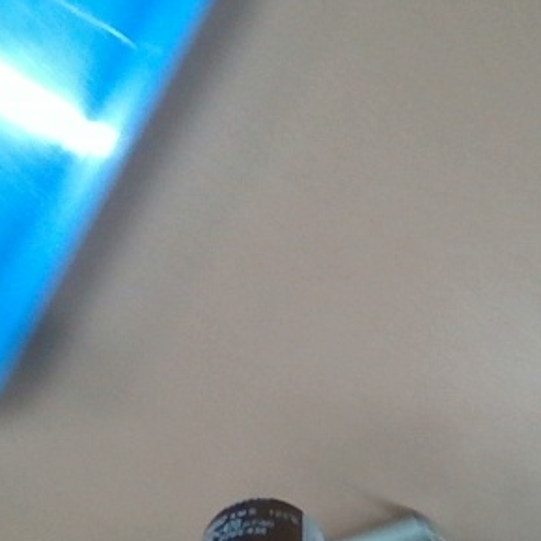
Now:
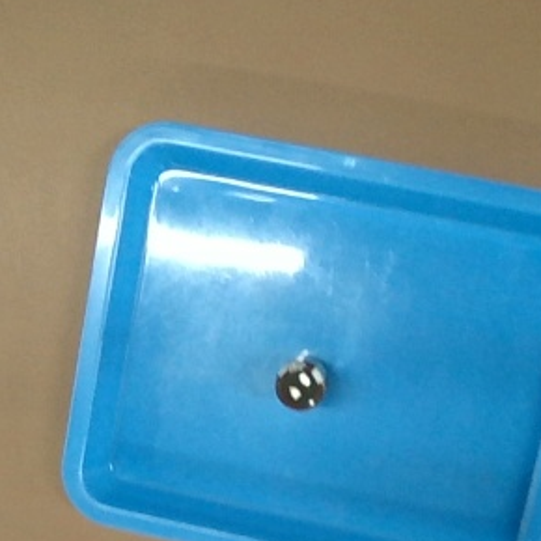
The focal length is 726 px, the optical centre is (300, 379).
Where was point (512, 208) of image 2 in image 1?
out of view
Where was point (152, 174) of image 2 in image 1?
out of view
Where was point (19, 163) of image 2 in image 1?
out of view
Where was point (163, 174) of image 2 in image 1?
out of view
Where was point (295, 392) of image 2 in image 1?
out of view
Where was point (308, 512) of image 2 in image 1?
out of view
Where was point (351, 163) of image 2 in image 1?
out of view
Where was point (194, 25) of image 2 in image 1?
out of view
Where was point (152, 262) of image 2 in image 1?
out of view
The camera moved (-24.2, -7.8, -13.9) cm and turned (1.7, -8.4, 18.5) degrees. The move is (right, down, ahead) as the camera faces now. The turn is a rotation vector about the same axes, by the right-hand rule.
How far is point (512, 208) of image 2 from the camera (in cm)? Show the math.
In image 1: out of view, so can't triangulate
Depth ≈ 43.8 cm
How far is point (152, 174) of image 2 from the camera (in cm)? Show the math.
In image 1: out of view, so can't triangulate
Depth ≈ 47.1 cm
